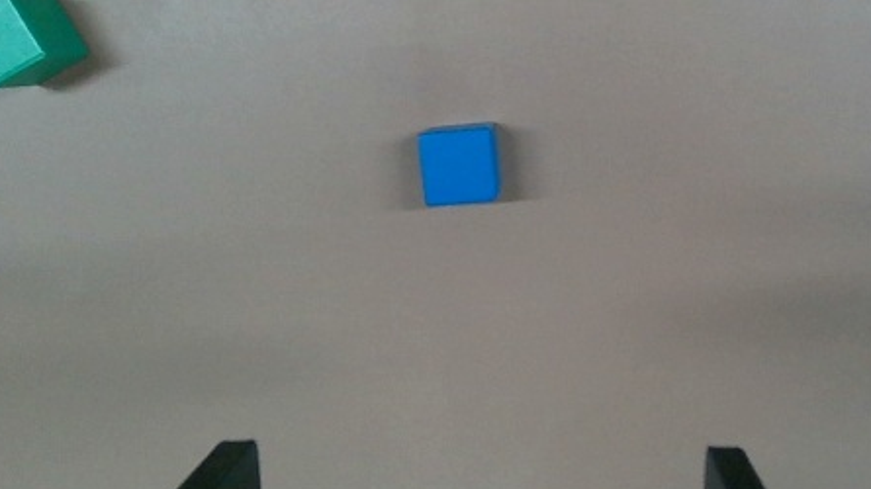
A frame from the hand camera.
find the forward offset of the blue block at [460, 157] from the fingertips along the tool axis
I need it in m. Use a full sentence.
In the gripper's forward direction, the gap from the tips to the blue block at [460, 157] measures 0.343 m.
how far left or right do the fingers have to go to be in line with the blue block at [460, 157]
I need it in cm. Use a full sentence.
The off-center distance of the blue block at [460, 157] from the gripper centerline is 3.9 cm left.
